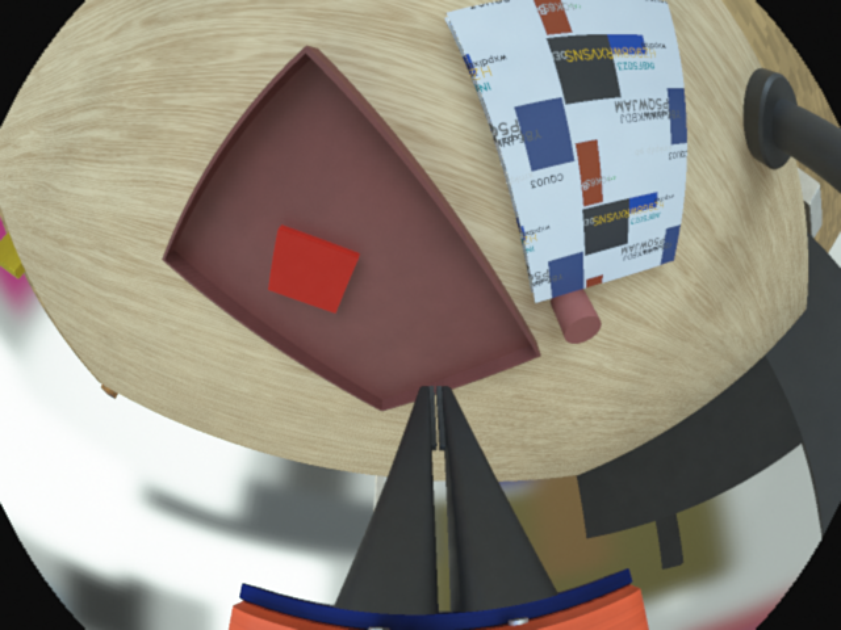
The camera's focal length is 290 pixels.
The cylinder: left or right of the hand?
For alignment with the cylinder, the direction of travel is right.

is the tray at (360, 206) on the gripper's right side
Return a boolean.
False

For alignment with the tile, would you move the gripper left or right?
To center on the tile, the arm must translate left.

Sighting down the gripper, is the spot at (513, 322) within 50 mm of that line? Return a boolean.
False

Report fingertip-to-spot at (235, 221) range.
The separation between the fingertips and the spot at (235, 221) measures 170 mm.

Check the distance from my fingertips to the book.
The book is located 154 mm from the end effector's fingertips.

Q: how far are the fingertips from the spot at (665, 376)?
Distance from the claw tips to the spot at (665, 376) is estimated at 444 mm.

